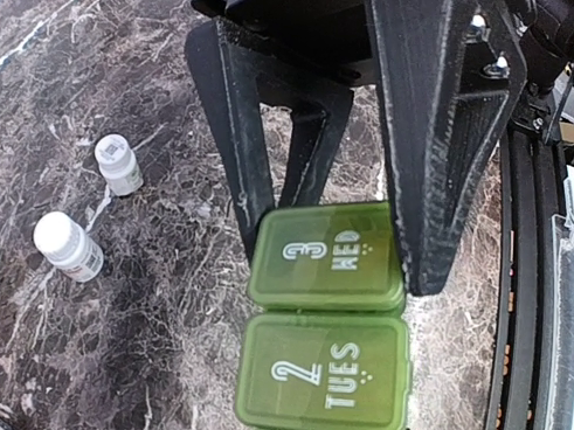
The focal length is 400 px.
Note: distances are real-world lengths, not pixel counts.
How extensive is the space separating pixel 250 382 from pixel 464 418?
0.774 feet

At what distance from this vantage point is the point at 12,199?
30.0 cm

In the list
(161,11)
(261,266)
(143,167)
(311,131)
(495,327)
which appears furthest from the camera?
(161,11)

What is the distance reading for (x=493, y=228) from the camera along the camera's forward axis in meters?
0.32

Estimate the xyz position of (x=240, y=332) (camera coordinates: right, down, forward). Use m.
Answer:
(-0.033, 0.080, 0.267)

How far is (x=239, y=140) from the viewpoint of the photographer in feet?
0.36

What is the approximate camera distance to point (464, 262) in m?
0.30

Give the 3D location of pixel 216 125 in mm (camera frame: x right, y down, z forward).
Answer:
(-20, -26, 114)

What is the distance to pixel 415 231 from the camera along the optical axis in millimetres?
82

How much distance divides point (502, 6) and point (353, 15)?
0.04 m

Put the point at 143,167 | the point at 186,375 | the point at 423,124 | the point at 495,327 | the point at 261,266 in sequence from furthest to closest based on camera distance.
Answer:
the point at 143,167, the point at 495,327, the point at 186,375, the point at 261,266, the point at 423,124

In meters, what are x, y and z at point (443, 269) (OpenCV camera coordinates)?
(0.038, 0.013, 0.091)

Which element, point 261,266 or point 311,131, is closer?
point 261,266

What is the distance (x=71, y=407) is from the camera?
23.2 cm

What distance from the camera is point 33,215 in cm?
29.4

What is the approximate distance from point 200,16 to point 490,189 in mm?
358

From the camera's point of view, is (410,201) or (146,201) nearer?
(410,201)

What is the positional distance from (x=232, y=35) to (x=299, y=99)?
3.4 centimetres

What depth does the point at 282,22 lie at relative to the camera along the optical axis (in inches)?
4.44

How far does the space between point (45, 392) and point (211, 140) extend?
9.46 inches

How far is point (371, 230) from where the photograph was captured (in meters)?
0.10

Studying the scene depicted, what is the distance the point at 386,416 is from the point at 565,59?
42.7 cm

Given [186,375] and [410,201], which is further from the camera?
[186,375]
